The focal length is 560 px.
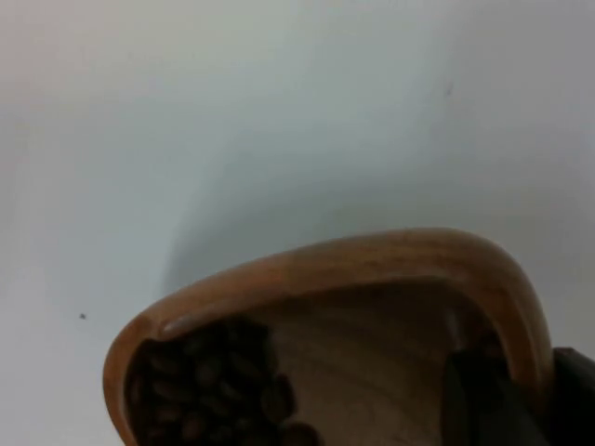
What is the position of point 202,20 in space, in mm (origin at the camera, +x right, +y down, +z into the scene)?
(-28, -66, 172)

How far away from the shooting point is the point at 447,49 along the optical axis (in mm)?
164

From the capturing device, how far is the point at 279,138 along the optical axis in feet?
0.55

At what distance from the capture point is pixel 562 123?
0.522 ft

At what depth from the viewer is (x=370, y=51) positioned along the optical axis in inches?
6.54

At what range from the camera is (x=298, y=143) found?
16.7cm

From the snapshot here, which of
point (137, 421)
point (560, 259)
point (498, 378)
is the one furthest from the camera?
point (560, 259)

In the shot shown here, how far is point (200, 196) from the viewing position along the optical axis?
17.0 cm

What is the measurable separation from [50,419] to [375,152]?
0.13 metres

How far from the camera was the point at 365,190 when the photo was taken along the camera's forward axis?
16.5cm

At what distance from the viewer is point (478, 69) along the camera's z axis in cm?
16.2

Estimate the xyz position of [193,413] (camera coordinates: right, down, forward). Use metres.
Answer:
(-0.022, 0.038, 0.123)

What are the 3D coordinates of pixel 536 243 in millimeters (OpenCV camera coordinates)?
(67, 1, 159)

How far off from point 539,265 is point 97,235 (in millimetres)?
129

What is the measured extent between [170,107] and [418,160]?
7.6 centimetres

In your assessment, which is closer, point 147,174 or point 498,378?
point 498,378

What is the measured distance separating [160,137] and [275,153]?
36mm

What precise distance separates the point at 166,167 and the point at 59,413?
81mm

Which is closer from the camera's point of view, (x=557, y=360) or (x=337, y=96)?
(x=557, y=360)

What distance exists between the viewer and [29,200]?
0.18m

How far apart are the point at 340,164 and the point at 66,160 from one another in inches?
3.31

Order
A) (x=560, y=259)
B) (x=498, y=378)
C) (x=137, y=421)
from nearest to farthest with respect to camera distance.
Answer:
(x=498, y=378)
(x=137, y=421)
(x=560, y=259)
